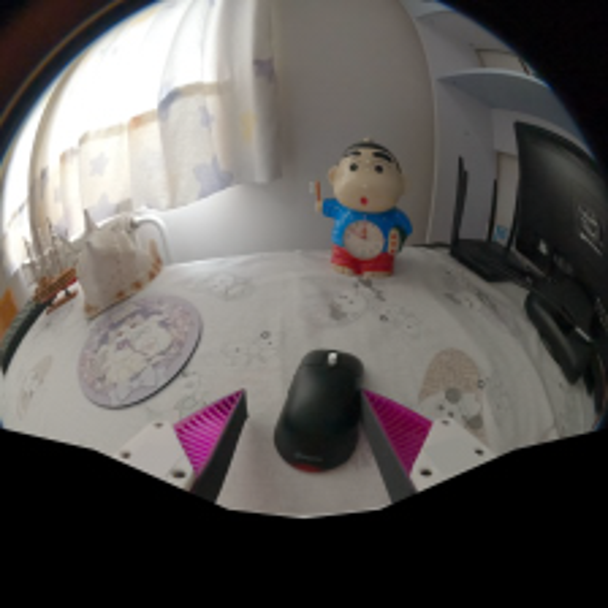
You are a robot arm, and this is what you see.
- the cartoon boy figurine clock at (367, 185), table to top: 203 mm
